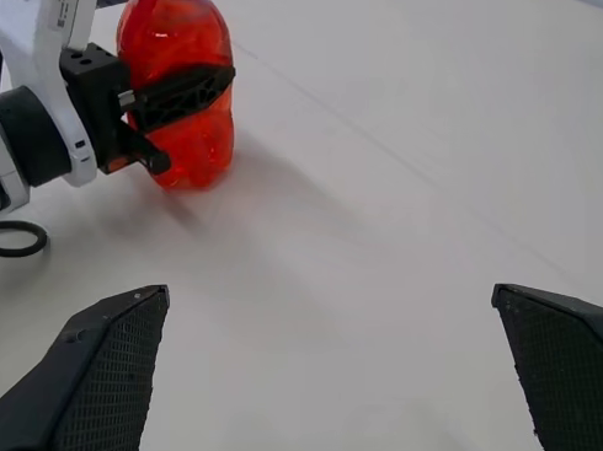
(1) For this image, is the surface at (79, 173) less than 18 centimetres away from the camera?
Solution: No.
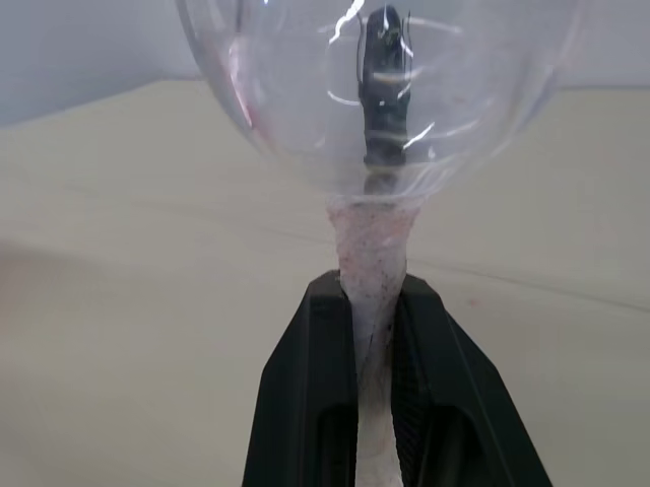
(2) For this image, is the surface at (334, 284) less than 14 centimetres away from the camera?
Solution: Yes.
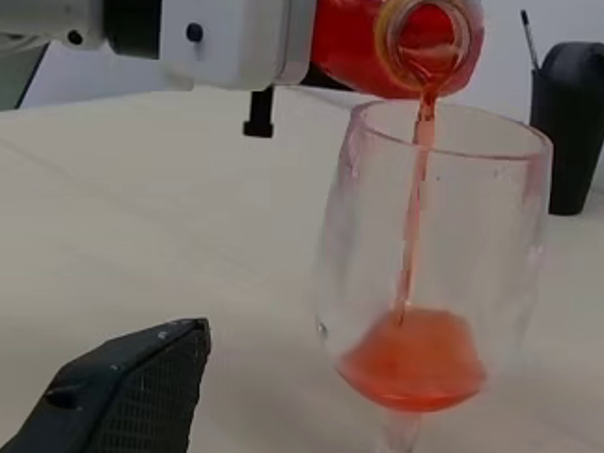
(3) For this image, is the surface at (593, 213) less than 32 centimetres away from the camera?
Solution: No.
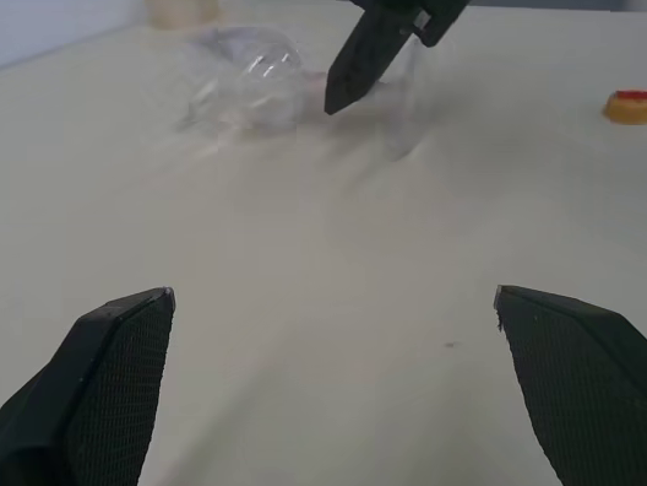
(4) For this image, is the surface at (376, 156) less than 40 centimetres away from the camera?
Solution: Yes.
